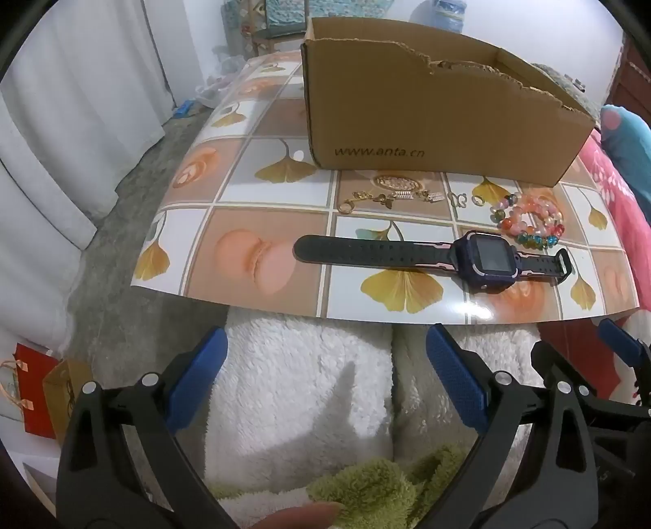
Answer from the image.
How far is the point at column 269, row 92 beyond the patterned tabletop at column 260, row 260 as seen from the camera? [centimetres] No need to be exact. Reply in plain English.
Roughly 13 centimetres farther from the camera.
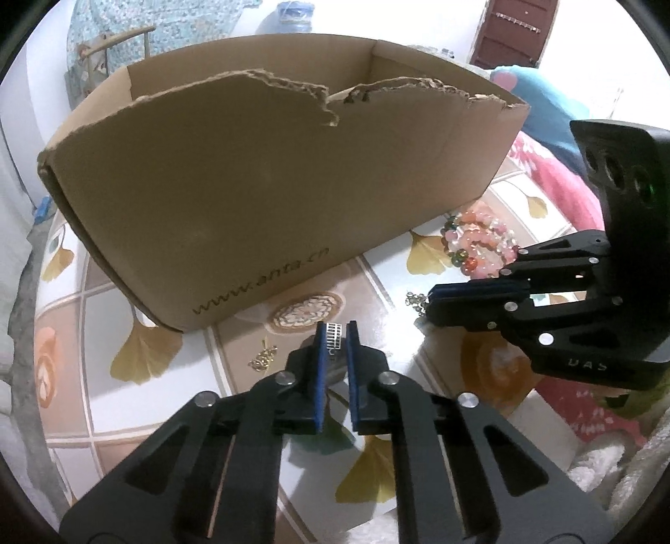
How far is the small gold trinket at column 263, row 357 beyond the brown cardboard box at column 259, row 180 as seen from the camera? [centimetres] No need to be exact. Reply in plain English.
Roughly 5 centimetres farther from the camera.
